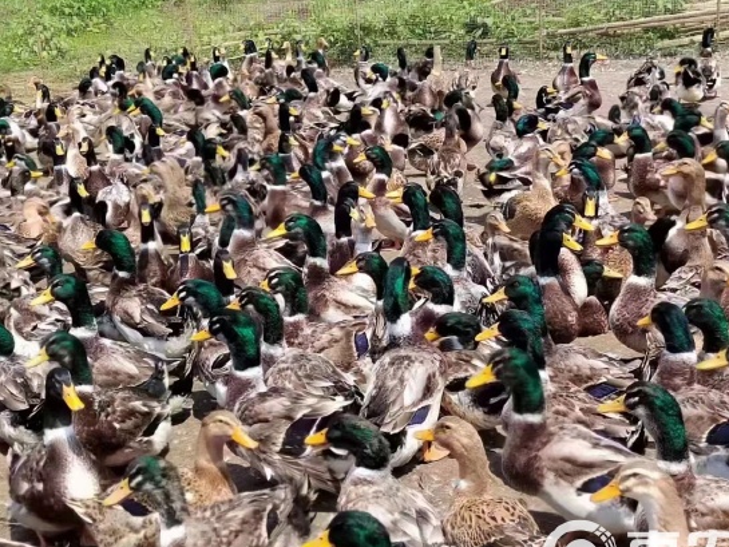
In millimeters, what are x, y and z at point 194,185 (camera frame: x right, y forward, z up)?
(-1827, 10371, 950)

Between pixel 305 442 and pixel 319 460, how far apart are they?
0.22 m

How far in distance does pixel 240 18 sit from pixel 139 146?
12.5 m

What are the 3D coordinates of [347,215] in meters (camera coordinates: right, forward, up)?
(-0.16, 8.99, 0.54)

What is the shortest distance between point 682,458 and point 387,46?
61.1 feet

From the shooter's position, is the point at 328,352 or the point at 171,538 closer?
the point at 171,538

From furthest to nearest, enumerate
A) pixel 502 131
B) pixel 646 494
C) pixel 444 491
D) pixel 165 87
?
pixel 165 87 → pixel 502 131 → pixel 444 491 → pixel 646 494

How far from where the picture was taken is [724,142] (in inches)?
380

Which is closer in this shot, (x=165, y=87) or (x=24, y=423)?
(x=24, y=423)

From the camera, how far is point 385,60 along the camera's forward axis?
70.9 ft

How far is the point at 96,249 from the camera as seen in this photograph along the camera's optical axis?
9157 millimetres

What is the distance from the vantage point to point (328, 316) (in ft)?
25.7

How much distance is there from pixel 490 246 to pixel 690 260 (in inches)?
69.5

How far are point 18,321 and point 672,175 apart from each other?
19.8 ft

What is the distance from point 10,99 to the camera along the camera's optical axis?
1906 cm

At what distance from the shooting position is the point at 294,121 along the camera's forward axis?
568 inches

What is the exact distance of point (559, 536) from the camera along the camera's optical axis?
442 centimetres

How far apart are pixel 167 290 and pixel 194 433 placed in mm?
2236

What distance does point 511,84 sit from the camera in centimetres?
1508

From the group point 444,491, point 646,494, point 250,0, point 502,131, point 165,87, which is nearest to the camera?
point 646,494

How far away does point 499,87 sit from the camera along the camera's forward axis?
16.7 metres

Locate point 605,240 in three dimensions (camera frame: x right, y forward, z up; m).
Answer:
(1.93, 7.66, 0.27)

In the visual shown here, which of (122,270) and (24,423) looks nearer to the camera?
(24,423)
